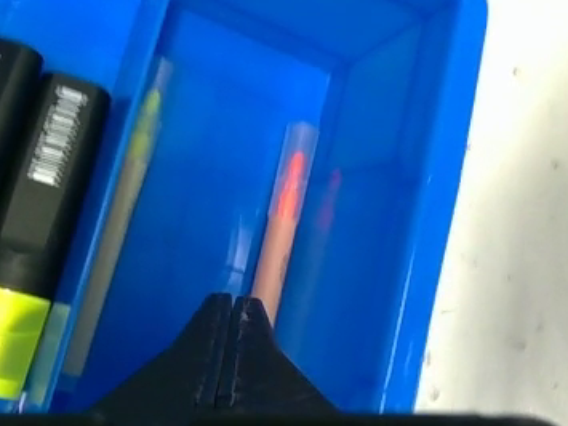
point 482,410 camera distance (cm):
28.8
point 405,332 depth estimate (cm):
17.6
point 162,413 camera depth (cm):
7.8
